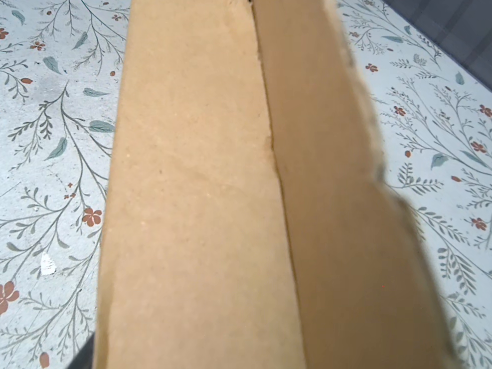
Do you know how far the fingertips are from the plain brown corrugated-cardboard paper box at column 272, row 345 (metres)?
0.031
